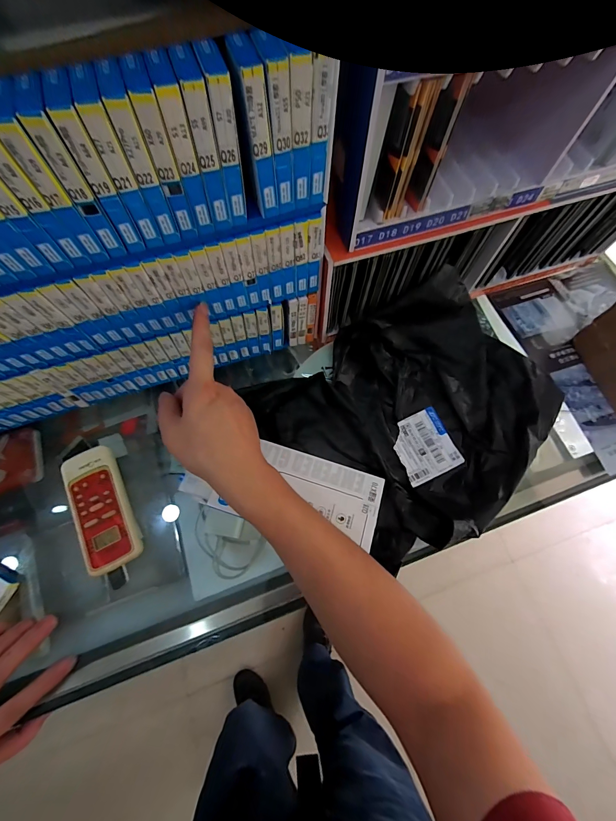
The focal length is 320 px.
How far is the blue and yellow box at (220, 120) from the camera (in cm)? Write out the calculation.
Edge pixels: (205, 38), (246, 219)
Physical size ≈ 12.1 cm
Size in pixels = √((246 − 205)² + (219 − 38)²) = 186 px
Distance = focal length × physical size / size in pixels = 320 × 12.1 / 186 = 20.8 cm
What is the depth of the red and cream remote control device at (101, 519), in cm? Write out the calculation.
Edge pixels: (81, 452), (119, 568)
Physical size ≈ 13.4 cm
Size in pixels = √((119 − 81)² + (568 − 452)²) = 122 px
Distance = focal length × physical size / size in pixels = 320 × 13.4 / 122 = 35.1 cm
